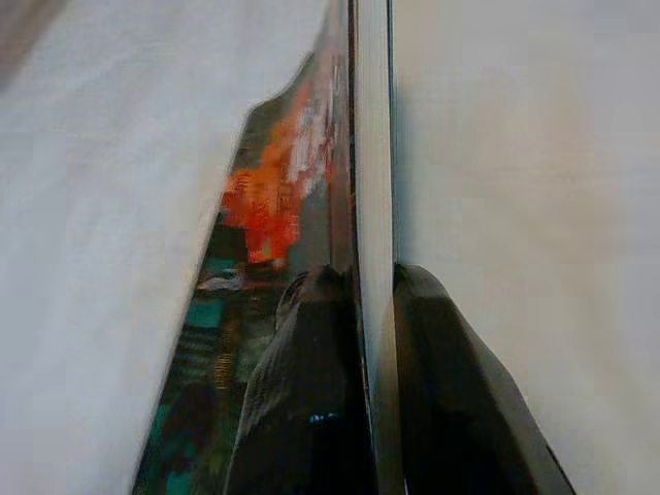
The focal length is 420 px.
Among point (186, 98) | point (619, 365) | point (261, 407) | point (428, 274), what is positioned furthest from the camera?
point (186, 98)

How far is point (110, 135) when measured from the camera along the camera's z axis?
0.273 metres

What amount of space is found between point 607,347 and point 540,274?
3.0 centimetres

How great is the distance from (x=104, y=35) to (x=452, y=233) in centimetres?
36.1

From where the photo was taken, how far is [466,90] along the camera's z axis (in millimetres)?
207

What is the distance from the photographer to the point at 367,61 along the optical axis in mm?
95

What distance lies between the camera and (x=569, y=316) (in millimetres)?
140

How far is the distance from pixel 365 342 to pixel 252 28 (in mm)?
289

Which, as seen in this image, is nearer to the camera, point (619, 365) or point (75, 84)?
point (619, 365)

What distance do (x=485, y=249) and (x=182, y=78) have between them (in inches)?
9.20

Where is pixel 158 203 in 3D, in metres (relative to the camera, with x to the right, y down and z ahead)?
(-0.087, -0.021, 0.216)

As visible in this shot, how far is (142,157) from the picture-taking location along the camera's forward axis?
0.247 m

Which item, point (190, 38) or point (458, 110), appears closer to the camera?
point (458, 110)

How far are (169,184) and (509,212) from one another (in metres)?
0.166

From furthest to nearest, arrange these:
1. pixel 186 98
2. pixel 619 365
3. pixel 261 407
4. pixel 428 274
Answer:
pixel 186 98 → pixel 619 365 → pixel 428 274 → pixel 261 407

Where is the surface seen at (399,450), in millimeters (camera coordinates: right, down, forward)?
(12, 34, 71)

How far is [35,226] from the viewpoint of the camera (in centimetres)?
24.1

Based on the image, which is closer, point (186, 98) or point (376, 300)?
point (376, 300)

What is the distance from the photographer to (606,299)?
5.52 inches

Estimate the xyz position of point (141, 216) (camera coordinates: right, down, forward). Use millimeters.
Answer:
(-95, -15, 216)

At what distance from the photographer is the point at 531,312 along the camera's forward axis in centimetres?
14.4

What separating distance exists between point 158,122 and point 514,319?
0.232 meters

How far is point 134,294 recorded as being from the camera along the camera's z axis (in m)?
0.188
